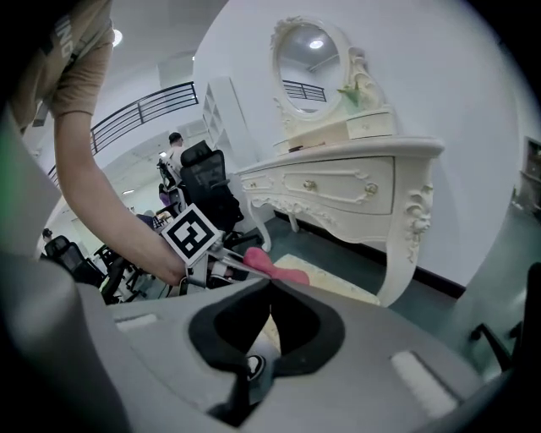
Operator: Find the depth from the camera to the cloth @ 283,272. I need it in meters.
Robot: approx. 0.240 meters
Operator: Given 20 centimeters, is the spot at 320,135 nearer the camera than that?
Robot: no
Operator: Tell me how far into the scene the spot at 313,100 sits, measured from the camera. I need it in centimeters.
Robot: approx. 57.4 centimeters
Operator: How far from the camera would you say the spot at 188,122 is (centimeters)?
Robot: approx. 239.1 centimeters
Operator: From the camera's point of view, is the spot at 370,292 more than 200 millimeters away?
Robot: yes
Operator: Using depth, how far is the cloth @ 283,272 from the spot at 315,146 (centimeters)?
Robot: approx. 53.3 centimeters
